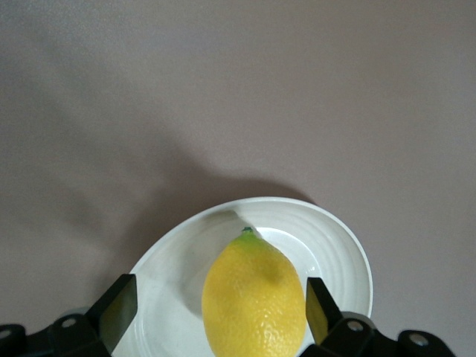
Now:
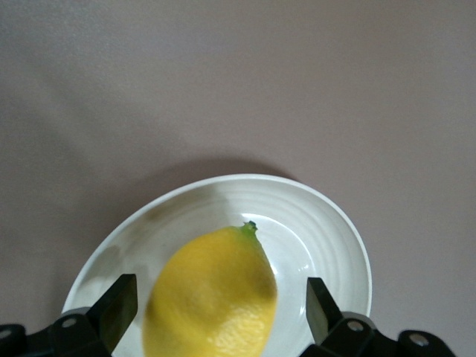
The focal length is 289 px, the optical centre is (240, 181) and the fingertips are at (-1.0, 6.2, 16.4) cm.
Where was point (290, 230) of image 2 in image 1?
[302, 242]
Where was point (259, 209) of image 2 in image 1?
[275, 224]
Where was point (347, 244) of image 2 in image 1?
[352, 257]
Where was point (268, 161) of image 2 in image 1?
[284, 180]
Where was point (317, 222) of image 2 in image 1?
[326, 236]
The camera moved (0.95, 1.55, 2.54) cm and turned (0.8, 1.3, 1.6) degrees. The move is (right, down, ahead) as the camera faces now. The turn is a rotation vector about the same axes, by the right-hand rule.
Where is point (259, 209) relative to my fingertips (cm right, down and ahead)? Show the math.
Same point in image 1: (275, 224)
Lens distortion: small
Without the rotation = (275, 224) rotated by (-0.8, -1.3, -1.6) degrees = (270, 227)
Parallax in y = 227 - 209 = 18 px
Pixels from centre = 227 - 181 = 46 px
Depth = (focal length × move down - pixels from centre × move ahead) / parallax = (289 × 1.55 - 46 × 2.54) / 18 = (447.95 - 116.84) / 18 = 331.11 / 18 = 18.4 cm
Right of the camera = (x - centre x) × depth / focal length = (259 - 240) × 18.4 / 289 = 1.2 cm
Down from the camera = (y - centre y) × depth / focal length = (209 - 181) × 18.4 / 289 = 1.8 cm
Offset = (right, down, depth) - fingertips = (1.2, 1.8, 18.4) - (-1.0, 6.2, 16.4) = (2.2, -4.4, 2.0) cm
Between the fingers? no
